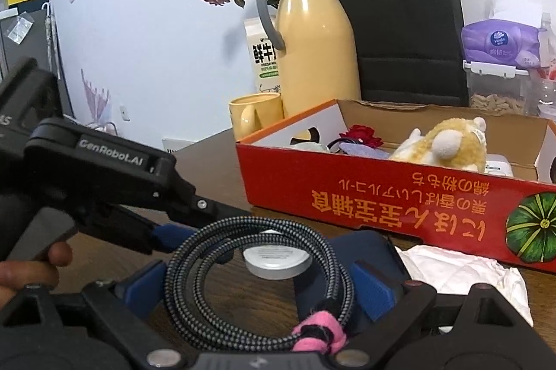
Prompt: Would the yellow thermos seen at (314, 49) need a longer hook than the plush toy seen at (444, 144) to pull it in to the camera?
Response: yes

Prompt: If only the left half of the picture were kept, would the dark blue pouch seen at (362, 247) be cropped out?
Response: yes

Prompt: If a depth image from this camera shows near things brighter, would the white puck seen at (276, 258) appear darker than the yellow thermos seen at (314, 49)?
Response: no

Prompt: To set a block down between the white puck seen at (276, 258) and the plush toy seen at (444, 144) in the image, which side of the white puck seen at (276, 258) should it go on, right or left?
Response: right

